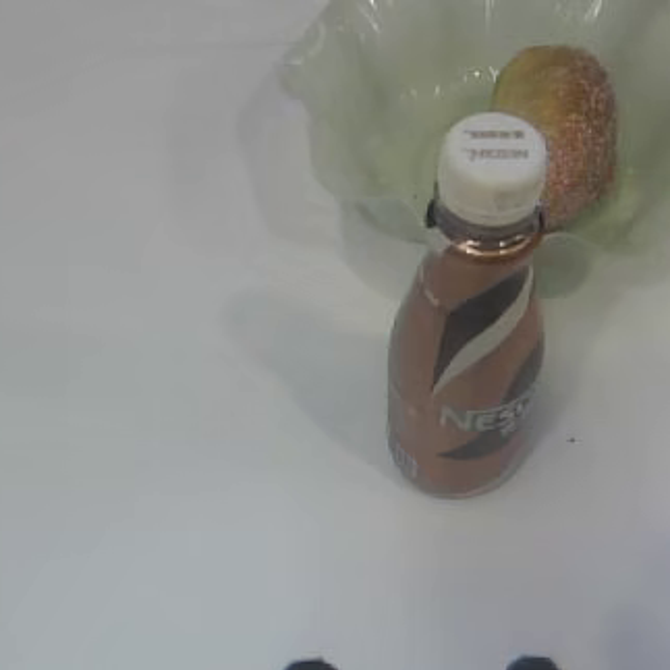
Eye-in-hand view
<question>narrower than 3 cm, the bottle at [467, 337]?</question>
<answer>No.</answer>
